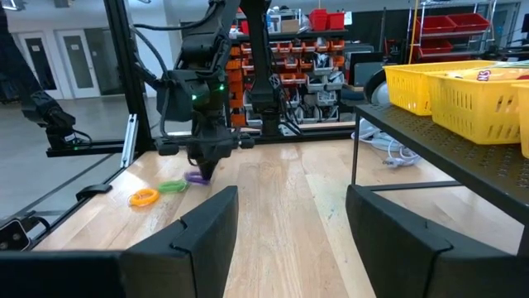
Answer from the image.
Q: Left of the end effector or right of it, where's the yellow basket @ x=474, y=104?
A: right
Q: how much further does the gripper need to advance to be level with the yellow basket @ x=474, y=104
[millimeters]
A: 132 mm
